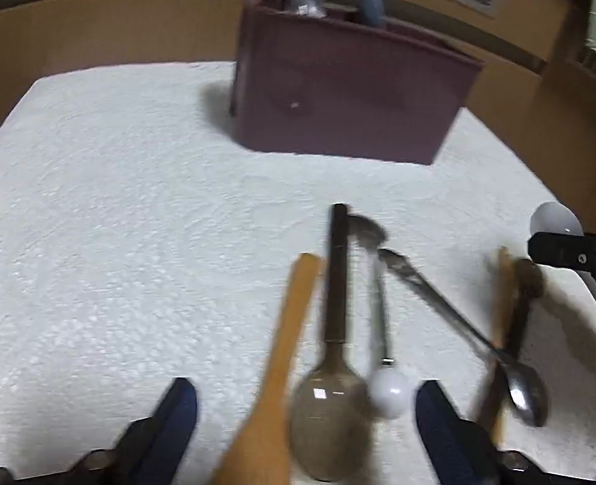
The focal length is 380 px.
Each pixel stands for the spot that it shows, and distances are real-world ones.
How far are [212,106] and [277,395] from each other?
25.6 centimetres

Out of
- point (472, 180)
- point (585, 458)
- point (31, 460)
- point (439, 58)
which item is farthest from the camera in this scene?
point (472, 180)

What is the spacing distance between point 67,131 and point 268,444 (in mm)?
268

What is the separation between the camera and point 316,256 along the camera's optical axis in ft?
0.64

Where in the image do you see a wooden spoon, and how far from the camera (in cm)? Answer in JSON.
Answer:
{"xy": [254, 482], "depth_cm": 10.7}

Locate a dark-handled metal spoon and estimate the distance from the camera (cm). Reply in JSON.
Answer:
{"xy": [328, 420], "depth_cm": 13.1}

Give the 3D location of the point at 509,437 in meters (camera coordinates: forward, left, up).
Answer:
(0.145, -0.103, -0.092)

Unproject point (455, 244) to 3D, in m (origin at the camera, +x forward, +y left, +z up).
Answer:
(0.243, -0.107, 0.000)

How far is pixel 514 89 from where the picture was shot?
50.0 cm

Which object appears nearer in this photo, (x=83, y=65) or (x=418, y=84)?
(x=418, y=84)

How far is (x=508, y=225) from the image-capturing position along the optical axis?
11.01 inches

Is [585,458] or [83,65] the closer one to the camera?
[585,458]

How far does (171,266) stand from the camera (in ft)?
0.59

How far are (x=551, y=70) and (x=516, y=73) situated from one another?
84 mm

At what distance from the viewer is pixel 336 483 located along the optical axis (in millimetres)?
121

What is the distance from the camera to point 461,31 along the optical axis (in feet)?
1.41

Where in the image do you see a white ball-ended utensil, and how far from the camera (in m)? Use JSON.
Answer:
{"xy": [390, 392], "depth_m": 0.142}

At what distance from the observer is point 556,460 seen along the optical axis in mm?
137

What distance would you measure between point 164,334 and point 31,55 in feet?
1.25

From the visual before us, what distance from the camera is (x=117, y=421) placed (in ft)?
0.40

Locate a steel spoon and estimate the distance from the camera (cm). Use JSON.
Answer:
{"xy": [526, 395], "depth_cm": 16.1}
